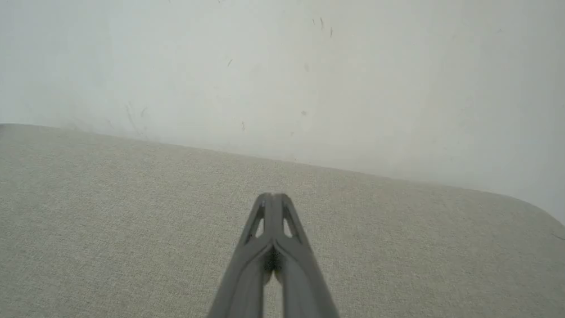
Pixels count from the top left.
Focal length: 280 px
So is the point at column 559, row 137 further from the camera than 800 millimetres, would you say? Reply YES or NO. NO
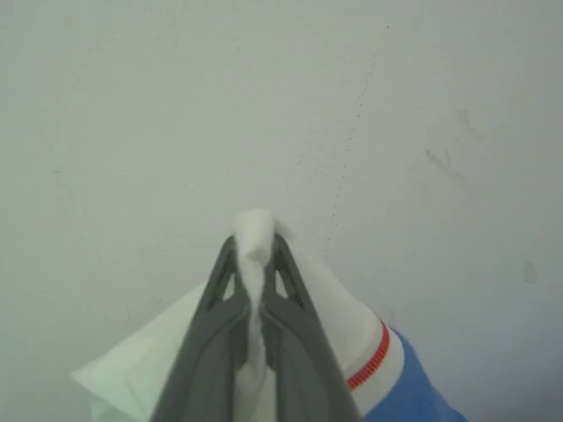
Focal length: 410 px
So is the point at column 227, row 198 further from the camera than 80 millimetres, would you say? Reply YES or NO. YES
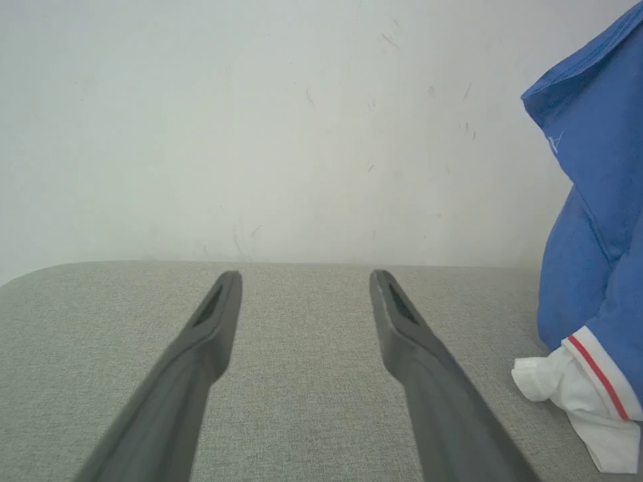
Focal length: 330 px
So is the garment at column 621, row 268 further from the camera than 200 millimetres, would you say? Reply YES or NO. YES
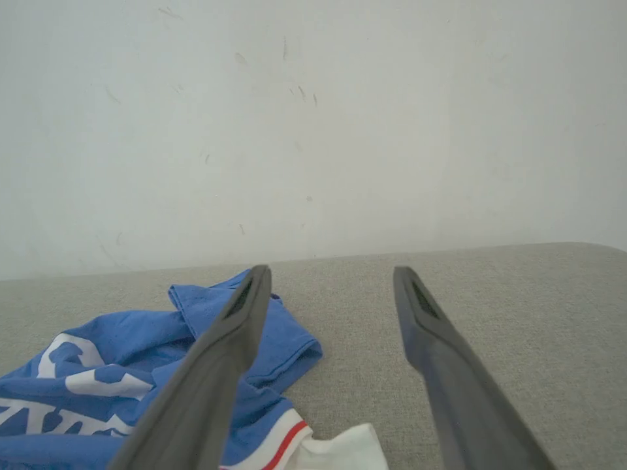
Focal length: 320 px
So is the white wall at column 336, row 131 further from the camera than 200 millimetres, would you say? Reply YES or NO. YES
